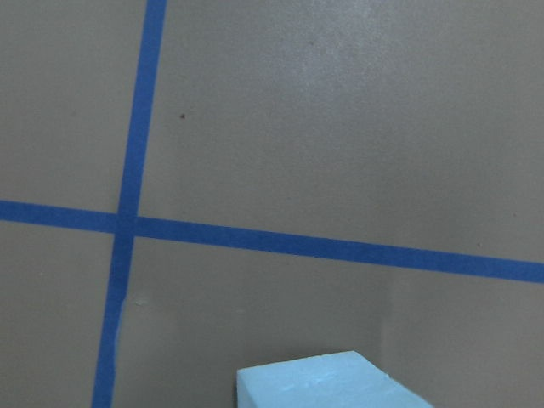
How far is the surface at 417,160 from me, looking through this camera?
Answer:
19.7 centimeters.
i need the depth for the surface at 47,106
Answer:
19.8 centimeters.
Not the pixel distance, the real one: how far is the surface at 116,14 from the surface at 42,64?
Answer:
4.6 centimeters.
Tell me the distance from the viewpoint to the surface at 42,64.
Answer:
19.9 centimeters.
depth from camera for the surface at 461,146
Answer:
19.7 centimeters.
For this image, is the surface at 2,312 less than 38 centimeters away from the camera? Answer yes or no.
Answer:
Yes.
